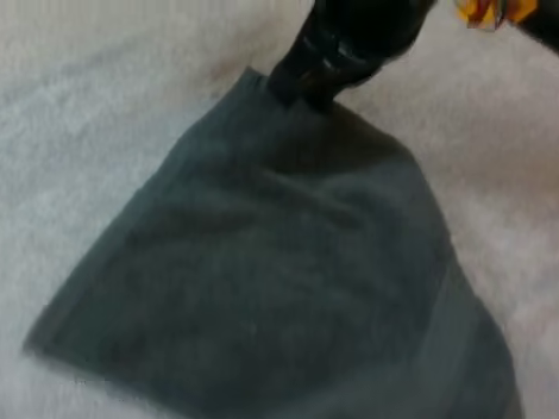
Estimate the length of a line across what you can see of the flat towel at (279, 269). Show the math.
Physical span ≈ 23.2 cm
Opposite edges: (129, 203), (513, 372)
Span in pixels = sqrt((513 - 129)^2 + (372 - 203)^2) = 420 px
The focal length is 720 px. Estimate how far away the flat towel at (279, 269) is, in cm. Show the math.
Depth = focal length * physical span / span in pixels = 720 * 23.2 / 420 = 39.8 cm
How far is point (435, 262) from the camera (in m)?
0.429
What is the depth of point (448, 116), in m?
0.528
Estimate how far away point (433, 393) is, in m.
0.368
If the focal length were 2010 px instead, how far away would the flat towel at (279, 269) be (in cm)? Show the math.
Depth = focal length * physical span / span in pixels = 2010 * 23.2 / 420 = 111.0 cm
